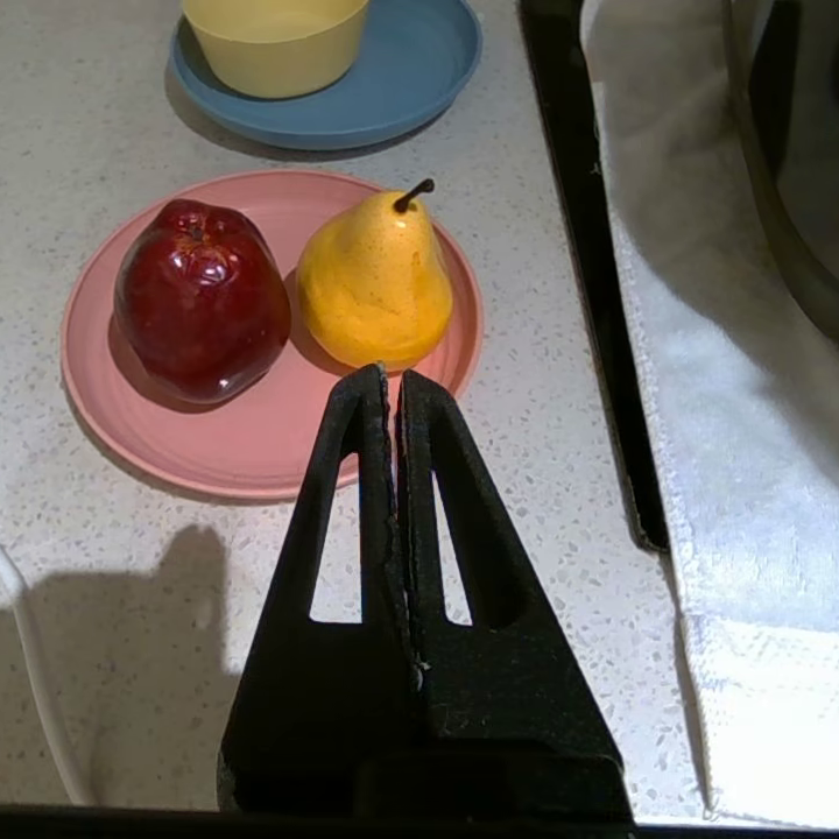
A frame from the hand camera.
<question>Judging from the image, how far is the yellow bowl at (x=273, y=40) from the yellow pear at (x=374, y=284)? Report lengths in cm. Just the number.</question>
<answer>21.4</answer>
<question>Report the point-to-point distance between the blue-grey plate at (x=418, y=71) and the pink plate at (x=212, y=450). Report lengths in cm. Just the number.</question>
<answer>30.1</answer>
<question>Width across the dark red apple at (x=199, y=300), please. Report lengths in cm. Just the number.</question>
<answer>7.3</answer>
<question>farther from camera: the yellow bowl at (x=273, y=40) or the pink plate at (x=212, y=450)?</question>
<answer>yellow bowl</answer>
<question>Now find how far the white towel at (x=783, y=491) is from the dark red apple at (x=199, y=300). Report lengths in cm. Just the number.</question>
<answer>25.2</answer>
